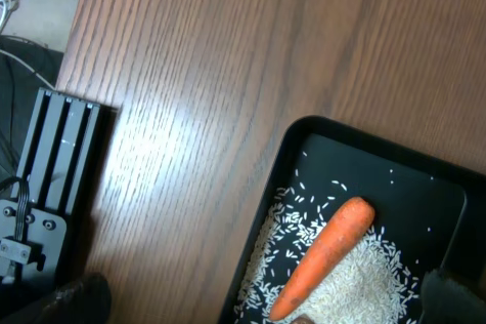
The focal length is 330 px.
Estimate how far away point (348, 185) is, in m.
0.30
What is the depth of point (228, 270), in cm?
31.2
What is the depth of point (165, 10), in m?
0.30
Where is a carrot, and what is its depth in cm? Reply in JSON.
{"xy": [344, 230], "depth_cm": 27.7}
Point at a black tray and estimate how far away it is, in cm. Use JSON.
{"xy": [440, 204], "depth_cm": 29.8}
